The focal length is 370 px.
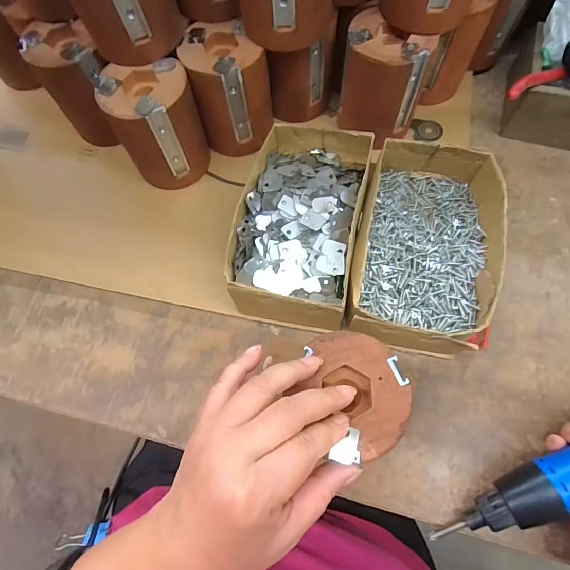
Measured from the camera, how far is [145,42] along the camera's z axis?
0.313m

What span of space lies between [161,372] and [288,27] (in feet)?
1.037

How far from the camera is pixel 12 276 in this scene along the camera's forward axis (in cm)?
38.5

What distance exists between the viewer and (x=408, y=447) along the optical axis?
306 millimetres

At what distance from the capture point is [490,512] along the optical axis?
269 millimetres

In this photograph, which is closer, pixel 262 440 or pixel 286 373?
pixel 262 440

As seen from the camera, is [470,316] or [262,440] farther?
[470,316]

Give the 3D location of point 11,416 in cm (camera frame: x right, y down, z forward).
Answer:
(-72.7, 34.9, 98.8)

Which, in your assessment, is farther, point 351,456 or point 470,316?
point 470,316

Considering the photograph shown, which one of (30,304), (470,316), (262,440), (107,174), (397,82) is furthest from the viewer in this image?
(107,174)

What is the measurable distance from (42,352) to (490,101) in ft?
1.810

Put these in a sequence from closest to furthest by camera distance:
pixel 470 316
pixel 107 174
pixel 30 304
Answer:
pixel 470 316 → pixel 30 304 → pixel 107 174

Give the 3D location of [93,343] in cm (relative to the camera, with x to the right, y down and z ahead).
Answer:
(-18.1, 5.6, 35.2)

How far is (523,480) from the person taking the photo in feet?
0.884

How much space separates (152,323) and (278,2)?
0.961ft

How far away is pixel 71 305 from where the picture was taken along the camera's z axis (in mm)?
367

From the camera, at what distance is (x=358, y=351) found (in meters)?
0.240

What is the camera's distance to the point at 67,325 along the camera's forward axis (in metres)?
0.360

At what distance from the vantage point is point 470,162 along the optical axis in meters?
0.344

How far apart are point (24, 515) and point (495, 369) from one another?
1.076 m

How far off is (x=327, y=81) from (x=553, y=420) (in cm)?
38.8

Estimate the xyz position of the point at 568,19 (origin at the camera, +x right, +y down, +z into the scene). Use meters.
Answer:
(0.269, -0.251, 0.353)

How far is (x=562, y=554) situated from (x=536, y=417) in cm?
9.6
